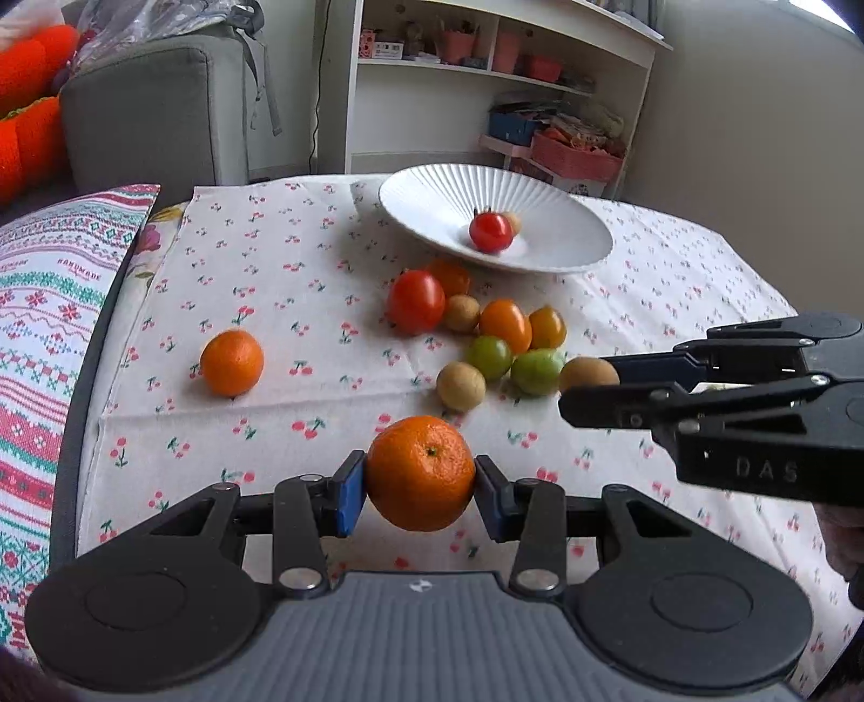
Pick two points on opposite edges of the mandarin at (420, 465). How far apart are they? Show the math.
Physical size: about 4.1 cm
Opposite edges: (420, 415), (420, 532)
Size in pixels = 532 - 415 = 117 px
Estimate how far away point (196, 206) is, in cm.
35.4
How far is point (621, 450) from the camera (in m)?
0.22
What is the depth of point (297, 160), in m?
1.14
